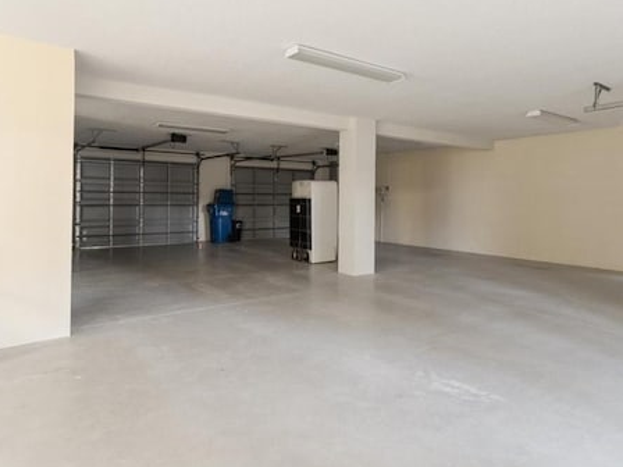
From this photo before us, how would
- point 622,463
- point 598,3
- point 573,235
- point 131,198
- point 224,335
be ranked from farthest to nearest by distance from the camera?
point 131,198 > point 573,235 > point 224,335 > point 598,3 > point 622,463

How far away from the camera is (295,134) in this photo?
26.7 feet

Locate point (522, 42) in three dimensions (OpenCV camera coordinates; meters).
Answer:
(1.69, -1.53, 3.12)

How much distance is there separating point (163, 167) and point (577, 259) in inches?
390

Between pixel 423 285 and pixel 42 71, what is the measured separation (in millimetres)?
4923

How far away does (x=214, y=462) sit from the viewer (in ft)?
6.58

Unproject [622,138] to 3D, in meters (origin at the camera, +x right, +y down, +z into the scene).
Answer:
(5.40, -1.65, 6.71)

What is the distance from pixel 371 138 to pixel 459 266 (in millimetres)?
2955

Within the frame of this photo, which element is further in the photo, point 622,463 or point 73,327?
point 73,327

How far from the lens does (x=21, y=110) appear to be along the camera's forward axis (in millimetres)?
3537

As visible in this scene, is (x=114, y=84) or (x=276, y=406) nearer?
(x=276, y=406)

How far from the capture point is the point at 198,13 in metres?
2.85

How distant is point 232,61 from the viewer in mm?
3863

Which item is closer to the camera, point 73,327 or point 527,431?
point 527,431

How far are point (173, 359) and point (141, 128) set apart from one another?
5800 millimetres

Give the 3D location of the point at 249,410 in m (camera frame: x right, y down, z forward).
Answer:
(-0.34, 1.00, 2.47)

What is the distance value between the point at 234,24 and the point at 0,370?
115 inches

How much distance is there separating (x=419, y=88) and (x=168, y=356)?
369 centimetres

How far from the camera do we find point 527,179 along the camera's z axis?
826 cm

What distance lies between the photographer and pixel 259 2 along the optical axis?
263 centimetres

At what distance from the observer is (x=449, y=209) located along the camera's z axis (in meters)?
9.93

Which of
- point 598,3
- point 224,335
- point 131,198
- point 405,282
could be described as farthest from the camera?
point 131,198

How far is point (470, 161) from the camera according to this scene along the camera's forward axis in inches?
369
